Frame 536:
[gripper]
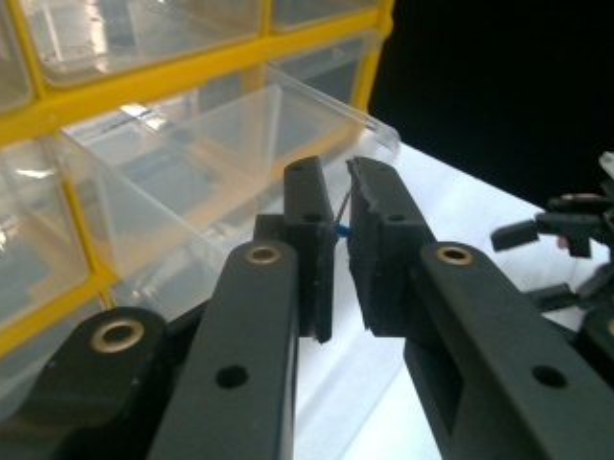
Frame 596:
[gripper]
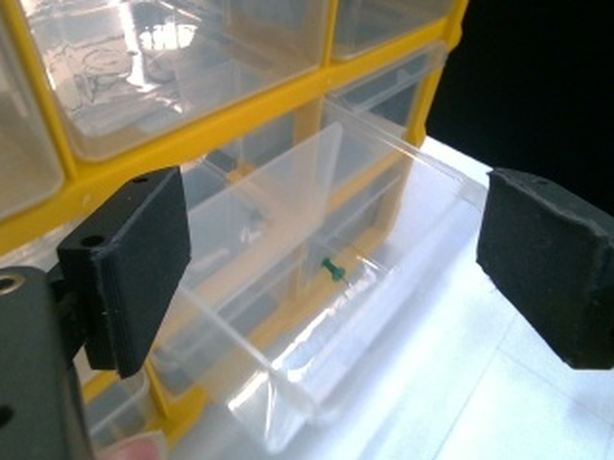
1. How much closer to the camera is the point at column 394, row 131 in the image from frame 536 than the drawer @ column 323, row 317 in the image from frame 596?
13.9cm
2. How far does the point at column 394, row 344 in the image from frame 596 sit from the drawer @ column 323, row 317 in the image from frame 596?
6.2cm
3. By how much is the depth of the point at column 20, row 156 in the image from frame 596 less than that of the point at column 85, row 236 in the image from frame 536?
8.2cm
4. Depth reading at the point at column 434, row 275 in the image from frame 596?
39.9cm
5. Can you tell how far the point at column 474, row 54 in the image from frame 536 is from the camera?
84.9cm
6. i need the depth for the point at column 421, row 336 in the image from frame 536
8.2cm
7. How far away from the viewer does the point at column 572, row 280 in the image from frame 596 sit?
8.0cm
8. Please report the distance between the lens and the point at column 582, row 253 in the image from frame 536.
38.4cm
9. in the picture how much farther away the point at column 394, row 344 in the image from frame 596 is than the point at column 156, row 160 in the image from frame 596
19.9cm
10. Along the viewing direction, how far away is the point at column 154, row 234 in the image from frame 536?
15.6cm
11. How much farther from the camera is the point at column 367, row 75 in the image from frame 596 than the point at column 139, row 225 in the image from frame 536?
6.0cm
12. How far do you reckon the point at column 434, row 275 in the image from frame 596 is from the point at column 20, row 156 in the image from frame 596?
35.4cm
